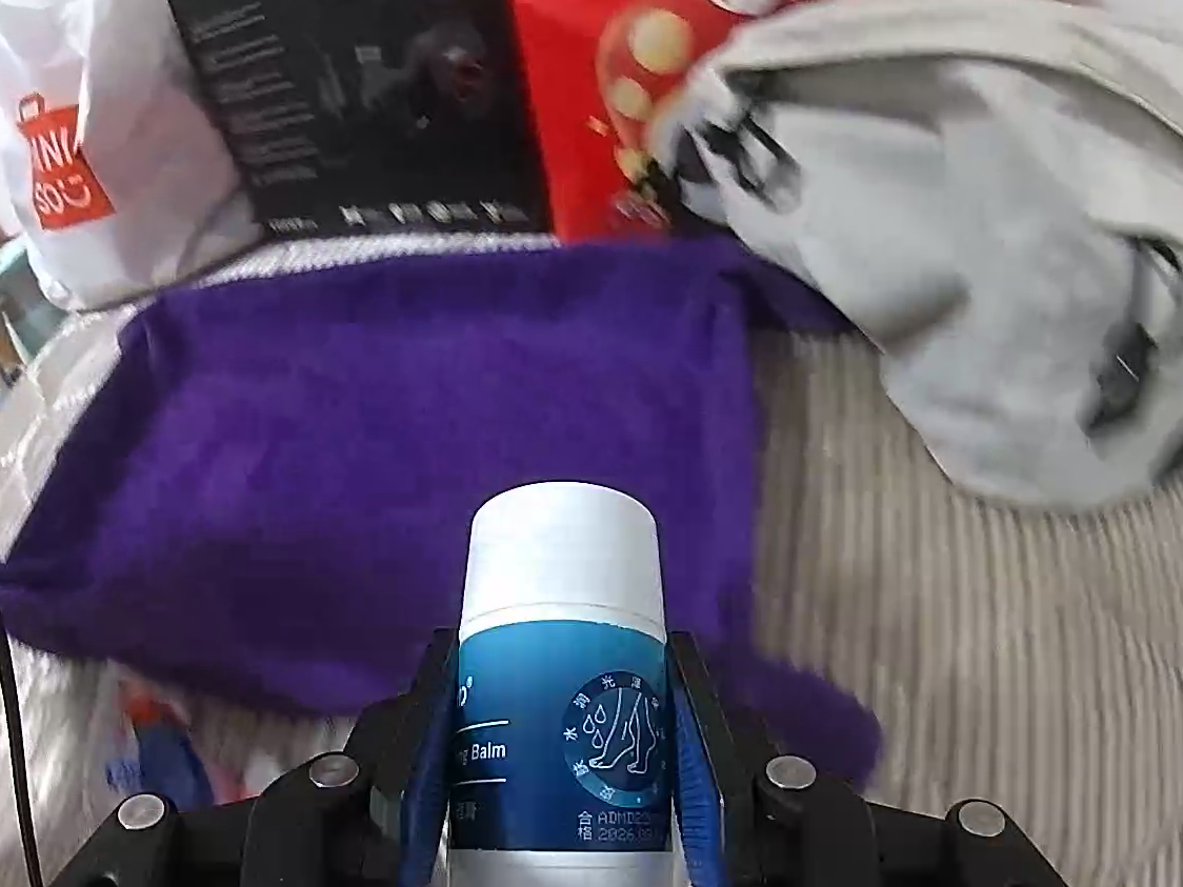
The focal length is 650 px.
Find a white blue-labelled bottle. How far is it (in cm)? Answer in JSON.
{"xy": [563, 720], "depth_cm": 8.5}
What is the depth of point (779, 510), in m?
0.233
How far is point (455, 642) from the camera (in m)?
0.103
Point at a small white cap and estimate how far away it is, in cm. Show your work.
Pixel: (563, 548)
Endpoints: (468, 560), (659, 562)
Span in the image = √((659 − 468)² + (562 − 560)²) = 191 px
Actual span ≈ 3.1 cm
Distance from the camera = focal length × actual span ÷ span in the image = 650 × 3.1 ÷ 191 = 10.5 cm
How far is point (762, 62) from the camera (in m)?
0.170
